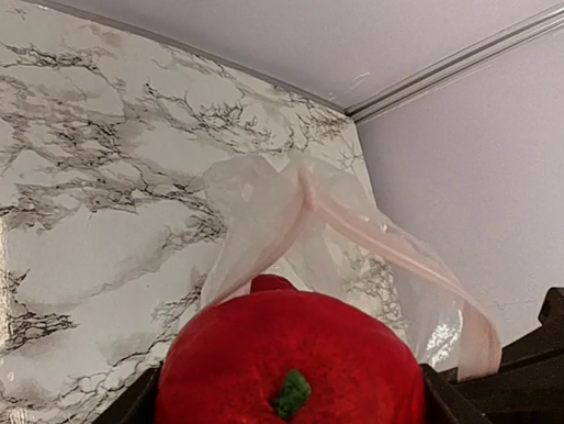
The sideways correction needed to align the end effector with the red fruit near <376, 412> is 1.8 cm to the right.
